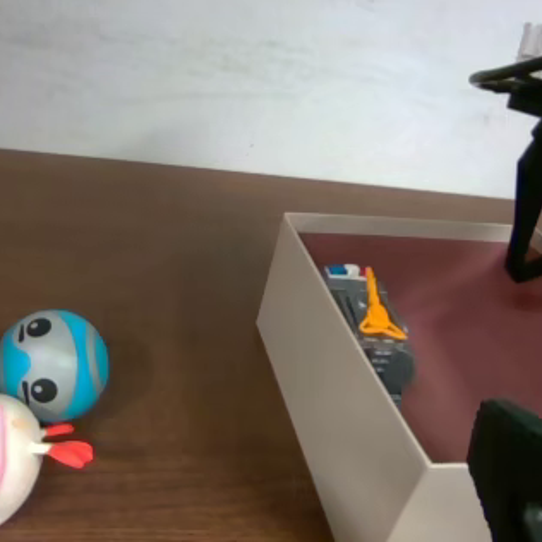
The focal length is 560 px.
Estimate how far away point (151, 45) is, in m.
0.563
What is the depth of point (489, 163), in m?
0.676
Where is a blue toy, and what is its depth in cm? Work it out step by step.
Position in the image: (50, 369)
Opposite edges: (7, 331), (98, 394)
Size in the image = √((98 − 7)² + (394 − 331)²) = 111 px
Actual size ≈ 5.6 cm
Depth = focal length × actual size ÷ size in the image = 560 × 5.6 ÷ 111 = 28.3 cm
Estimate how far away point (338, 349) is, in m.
0.279
